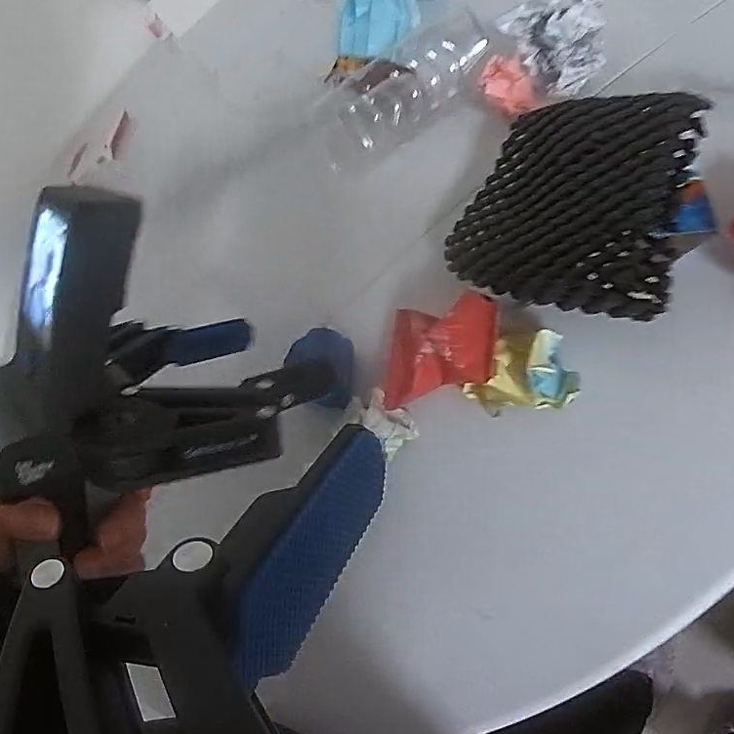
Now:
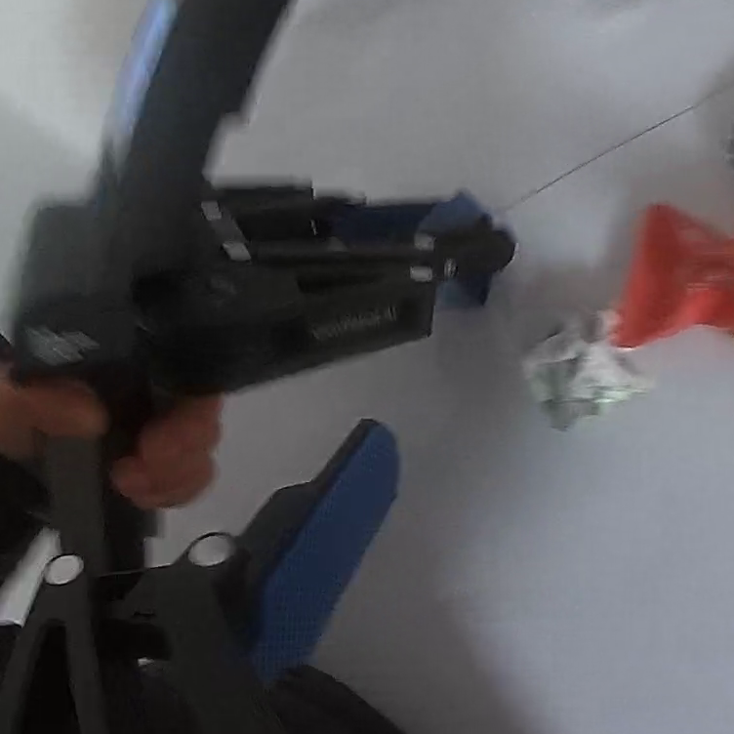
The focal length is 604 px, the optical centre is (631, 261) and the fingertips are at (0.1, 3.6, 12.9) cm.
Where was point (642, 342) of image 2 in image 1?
[402, 403]
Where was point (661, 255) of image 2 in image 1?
[404, 343]
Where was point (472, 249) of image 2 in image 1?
[301, 382]
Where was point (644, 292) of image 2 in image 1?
[398, 369]
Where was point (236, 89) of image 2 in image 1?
[118, 289]
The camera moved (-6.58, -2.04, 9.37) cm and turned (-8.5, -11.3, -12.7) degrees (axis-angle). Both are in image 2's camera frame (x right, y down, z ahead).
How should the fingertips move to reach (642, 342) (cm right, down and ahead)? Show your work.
Same point in image 1: (402, 403)
Lens distortion: too large to triangulate
Estimated depth ≈ 19.4 cm
Right of the camera = (x - centre x) × depth / focal length = (642 - 631) × 19.4 / 604 = 0.4 cm
Down from the camera = (y - centre y) × depth / focal length = (342 - 261) × 19.4 / 604 = 2.6 cm
From the fingertips = (right, down, depth) - fingertips = (0.4, 2.6, 19.4) - (0.1, 3.6, 12.9) = (0.3, -1.0, 6.5) cm
Between the fingers? no
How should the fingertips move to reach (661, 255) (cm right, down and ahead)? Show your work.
Same point in image 1: (404, 343)
Lens distortion: too large to triangulate
Estimated depth ≈ 20.2 cm
Right of the camera = (x - centre x) × depth / focal length = (661 - 631) × 20.2 / 604 = 1.0 cm
Down from the camera = (y - centre y) × depth / focal length = (255 - 261) × 20.2 / 604 = -0.2 cm
From the fingertips = (right, down, depth) - fingertips = (1.0, -0.2, 20.2) - (0.1, 3.6, 12.9) = (0.9, -3.8, 7.3) cm
Between the fingers? no
